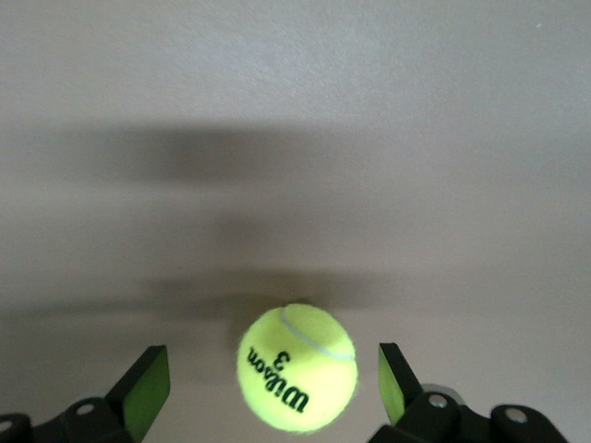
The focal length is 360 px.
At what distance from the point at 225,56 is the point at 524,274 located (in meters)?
0.234

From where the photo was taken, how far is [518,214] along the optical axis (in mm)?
227

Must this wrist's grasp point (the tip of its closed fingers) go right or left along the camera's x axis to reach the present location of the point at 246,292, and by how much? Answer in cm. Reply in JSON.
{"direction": "left", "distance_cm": 2.2}

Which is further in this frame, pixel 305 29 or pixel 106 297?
pixel 106 297

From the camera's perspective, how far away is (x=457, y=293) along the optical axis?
0.787ft

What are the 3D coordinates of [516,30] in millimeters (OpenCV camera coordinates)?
(120, -106, 194)

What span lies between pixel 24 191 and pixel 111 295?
7.5 centimetres

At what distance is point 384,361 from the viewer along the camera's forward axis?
0.138m

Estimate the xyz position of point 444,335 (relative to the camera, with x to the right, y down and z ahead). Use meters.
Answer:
(0.103, 0.079, 0.249)

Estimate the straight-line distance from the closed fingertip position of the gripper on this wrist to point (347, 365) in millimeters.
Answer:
51

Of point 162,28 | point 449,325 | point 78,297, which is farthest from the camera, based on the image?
point 449,325

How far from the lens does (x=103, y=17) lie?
174 mm

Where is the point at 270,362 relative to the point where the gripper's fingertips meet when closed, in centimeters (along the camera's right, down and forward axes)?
(-0.3, 1.2, 2.0)

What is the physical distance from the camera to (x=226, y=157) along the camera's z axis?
0.655 feet

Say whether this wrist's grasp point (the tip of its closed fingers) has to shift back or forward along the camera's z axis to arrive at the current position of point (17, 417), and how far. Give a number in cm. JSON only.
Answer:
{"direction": "back", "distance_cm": 6.3}

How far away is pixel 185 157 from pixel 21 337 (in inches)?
6.07

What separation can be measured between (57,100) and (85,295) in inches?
4.44

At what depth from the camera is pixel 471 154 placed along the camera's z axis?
212 millimetres

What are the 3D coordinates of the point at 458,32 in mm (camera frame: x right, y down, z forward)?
(87, -103, 192)

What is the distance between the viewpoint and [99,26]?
17.5 cm

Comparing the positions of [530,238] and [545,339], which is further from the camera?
[545,339]

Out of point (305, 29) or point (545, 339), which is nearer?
point (305, 29)

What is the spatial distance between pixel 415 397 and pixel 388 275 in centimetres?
12.2

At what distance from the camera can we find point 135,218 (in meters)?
0.204

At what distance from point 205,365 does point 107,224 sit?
111 millimetres

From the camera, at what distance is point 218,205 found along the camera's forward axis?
20.7 cm

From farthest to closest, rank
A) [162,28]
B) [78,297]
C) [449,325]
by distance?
1. [449,325]
2. [78,297]
3. [162,28]
